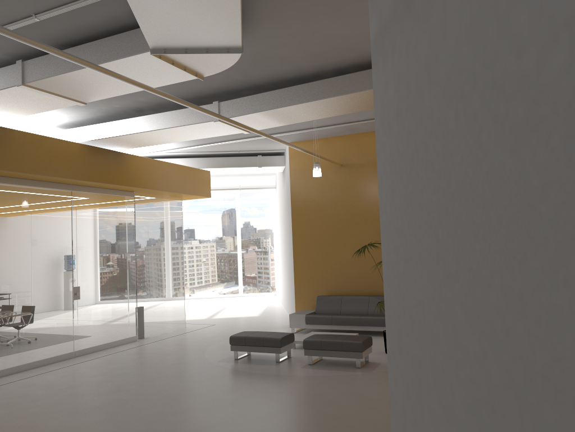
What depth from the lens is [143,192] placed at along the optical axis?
11.2 metres

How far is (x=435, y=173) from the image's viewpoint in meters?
2.98

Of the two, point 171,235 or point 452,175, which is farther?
point 171,235

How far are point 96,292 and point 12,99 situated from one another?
4.39 m

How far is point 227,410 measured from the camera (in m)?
5.92

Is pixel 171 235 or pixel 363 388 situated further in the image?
pixel 171 235

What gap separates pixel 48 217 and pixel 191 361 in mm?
3698

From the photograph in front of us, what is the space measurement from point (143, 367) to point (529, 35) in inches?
313

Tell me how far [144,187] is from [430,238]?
8.64 metres

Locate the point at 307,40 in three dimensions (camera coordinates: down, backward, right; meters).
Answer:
(-2.22, -6.30, 0.26)

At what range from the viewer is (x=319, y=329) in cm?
1146

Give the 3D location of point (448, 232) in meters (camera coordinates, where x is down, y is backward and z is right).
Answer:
(0.09, -2.82, 0.91)

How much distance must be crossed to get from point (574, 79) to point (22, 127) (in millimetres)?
10007

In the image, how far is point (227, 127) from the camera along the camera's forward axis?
8600 millimetres

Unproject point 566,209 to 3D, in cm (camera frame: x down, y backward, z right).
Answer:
(-2, -178, 100)

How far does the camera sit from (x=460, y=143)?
2621 millimetres

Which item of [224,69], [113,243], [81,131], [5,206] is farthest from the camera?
[113,243]

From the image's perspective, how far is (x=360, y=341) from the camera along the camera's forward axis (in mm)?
7727

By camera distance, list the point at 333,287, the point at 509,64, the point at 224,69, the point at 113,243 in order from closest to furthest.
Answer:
the point at 509,64
the point at 224,69
the point at 113,243
the point at 333,287

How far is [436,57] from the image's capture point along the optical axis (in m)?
2.91

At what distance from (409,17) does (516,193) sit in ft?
5.73

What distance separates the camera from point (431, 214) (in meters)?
3.07

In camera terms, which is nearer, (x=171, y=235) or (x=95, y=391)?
(x=95, y=391)
